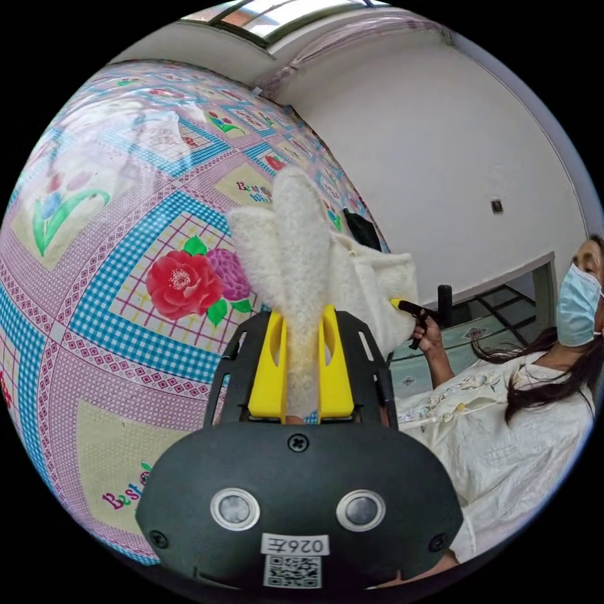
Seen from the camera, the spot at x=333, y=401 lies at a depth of 6.5 centimetres.
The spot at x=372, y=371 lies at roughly 7.6 centimetres from the camera.
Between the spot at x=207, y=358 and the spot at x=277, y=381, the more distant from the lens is the spot at x=207, y=358.
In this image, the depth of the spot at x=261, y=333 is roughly 9.5 centimetres.
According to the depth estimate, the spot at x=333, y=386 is 7.1 centimetres from the camera.
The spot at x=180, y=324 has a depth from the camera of 15.7 centimetres.
